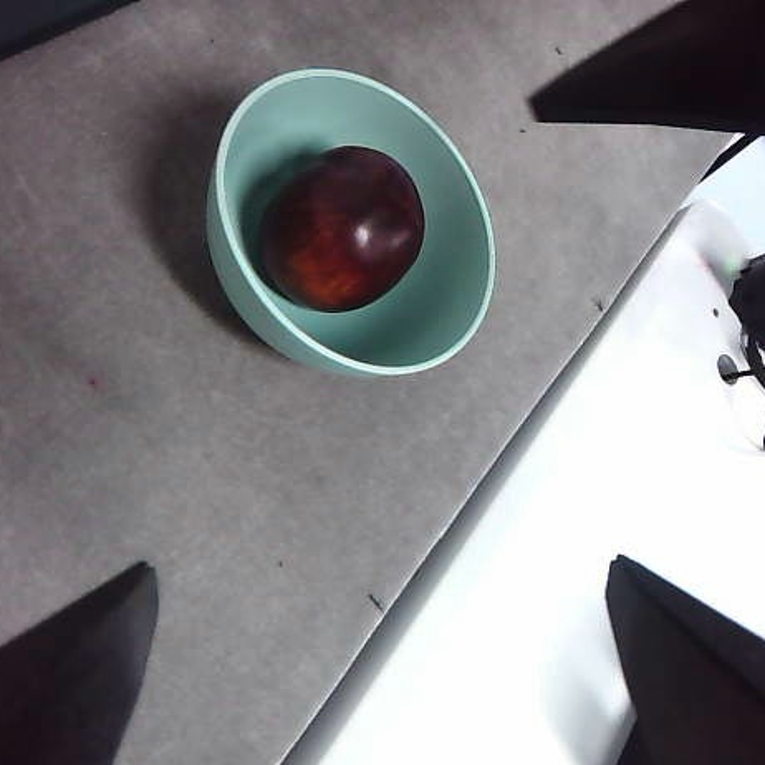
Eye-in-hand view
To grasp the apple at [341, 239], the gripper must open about 6.8 centimeters.
